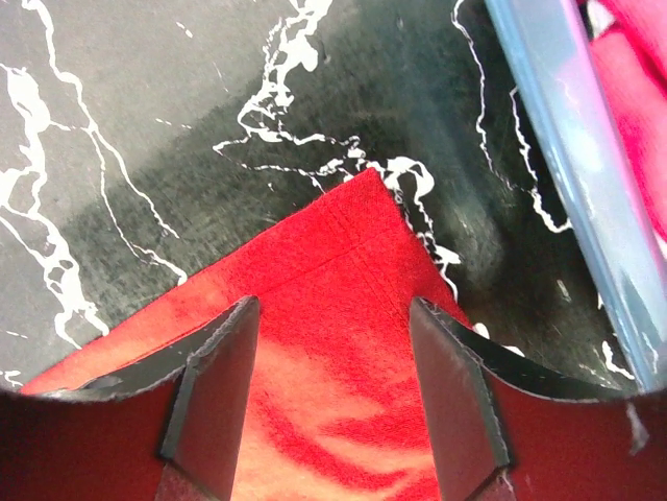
Prompt: Please report the distance between the fingertips and the red cloth at column 335, row 430. Reply in plain English.
Response: 5.7 cm from the fingertips.

